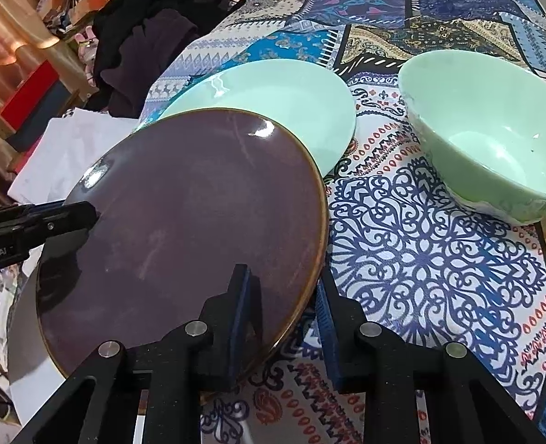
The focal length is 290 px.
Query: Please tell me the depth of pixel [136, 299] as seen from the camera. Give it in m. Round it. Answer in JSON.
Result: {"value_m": 0.14}
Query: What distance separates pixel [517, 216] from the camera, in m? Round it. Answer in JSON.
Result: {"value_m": 0.10}
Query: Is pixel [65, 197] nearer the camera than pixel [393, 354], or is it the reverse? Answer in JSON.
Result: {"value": "pixel [393, 354]"}
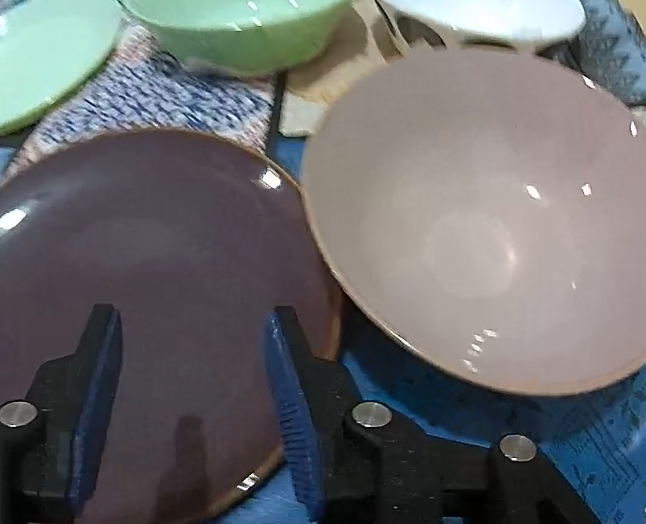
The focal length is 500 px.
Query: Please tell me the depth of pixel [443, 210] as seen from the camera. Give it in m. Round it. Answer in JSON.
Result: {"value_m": 0.21}
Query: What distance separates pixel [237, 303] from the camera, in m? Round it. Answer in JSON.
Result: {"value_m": 0.18}
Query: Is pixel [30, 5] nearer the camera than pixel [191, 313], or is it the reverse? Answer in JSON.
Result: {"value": "pixel [191, 313]"}
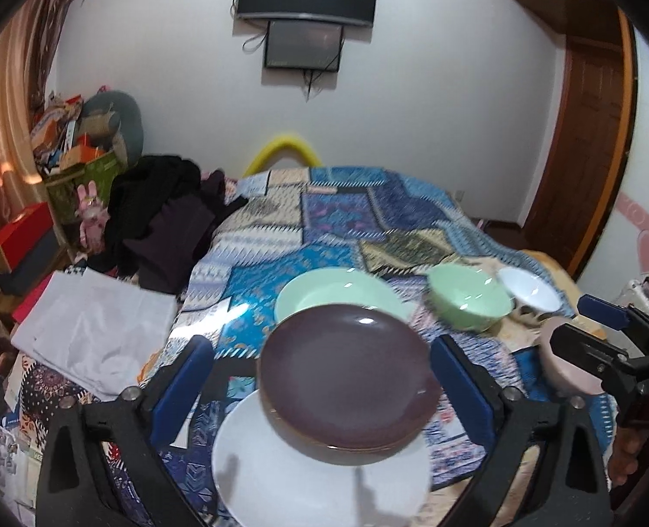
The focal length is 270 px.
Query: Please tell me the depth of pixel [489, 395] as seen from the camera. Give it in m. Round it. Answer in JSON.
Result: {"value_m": 0.07}
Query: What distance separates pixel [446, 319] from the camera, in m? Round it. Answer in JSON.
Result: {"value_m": 0.33}
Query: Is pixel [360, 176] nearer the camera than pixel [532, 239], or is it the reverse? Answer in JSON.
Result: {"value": "pixel [360, 176]"}
